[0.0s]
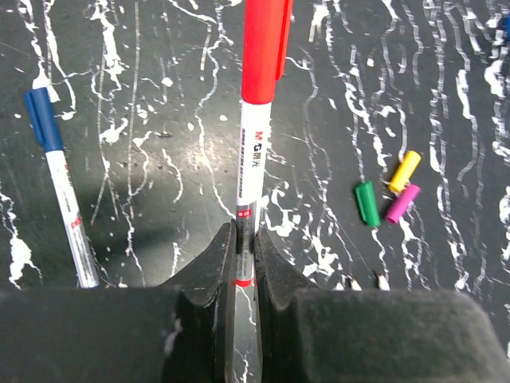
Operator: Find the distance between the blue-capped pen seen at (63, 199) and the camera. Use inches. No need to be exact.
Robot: 8 inches
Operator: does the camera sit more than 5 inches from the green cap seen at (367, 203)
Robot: yes
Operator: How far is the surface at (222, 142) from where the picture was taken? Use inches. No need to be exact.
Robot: 10 inches
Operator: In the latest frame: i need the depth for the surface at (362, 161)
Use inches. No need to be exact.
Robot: 11 inches
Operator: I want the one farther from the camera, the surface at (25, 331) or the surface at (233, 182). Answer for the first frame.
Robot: the surface at (233, 182)
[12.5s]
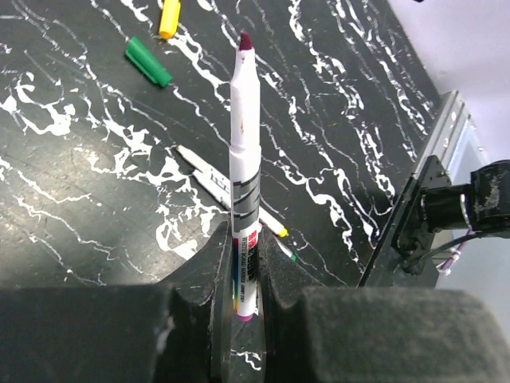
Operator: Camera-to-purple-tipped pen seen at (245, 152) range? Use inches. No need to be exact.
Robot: 4 inches
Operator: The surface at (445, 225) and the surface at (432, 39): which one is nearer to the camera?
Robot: the surface at (445, 225)
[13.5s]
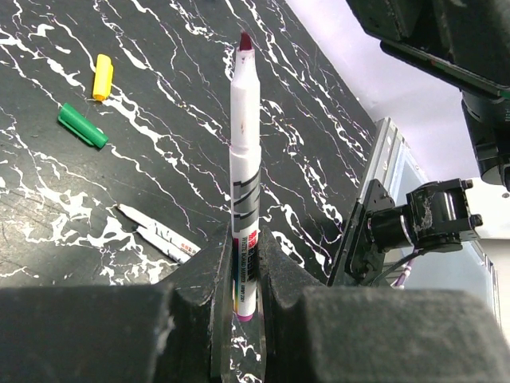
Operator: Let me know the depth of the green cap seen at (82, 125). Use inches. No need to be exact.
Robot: 10 inches
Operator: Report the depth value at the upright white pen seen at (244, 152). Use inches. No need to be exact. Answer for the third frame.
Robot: 4 inches
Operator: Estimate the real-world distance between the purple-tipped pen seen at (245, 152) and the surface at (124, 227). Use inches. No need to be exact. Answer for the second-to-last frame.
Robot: 6 inches
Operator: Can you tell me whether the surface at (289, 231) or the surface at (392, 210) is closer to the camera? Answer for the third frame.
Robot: the surface at (289, 231)
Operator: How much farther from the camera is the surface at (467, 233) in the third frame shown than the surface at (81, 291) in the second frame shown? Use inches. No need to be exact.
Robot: 13 inches
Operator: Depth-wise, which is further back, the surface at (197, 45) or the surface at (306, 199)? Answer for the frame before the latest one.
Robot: the surface at (306, 199)
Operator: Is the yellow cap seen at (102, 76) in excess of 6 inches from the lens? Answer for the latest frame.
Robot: yes
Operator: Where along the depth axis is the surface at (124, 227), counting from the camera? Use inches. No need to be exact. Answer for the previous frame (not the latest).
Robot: 9 inches
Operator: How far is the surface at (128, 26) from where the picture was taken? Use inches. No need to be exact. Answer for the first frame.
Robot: 9 inches
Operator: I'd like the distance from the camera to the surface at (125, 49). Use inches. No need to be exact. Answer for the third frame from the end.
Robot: 9 inches
